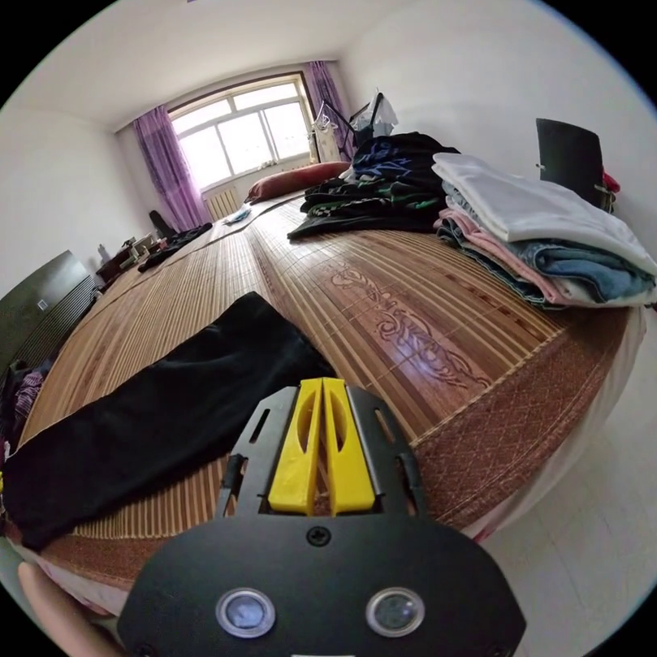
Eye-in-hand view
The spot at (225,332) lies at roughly 40.7 centimeters from the camera.
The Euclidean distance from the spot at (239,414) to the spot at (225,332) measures 19.5 centimeters.
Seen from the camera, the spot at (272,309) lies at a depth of 41.2 centimeters.
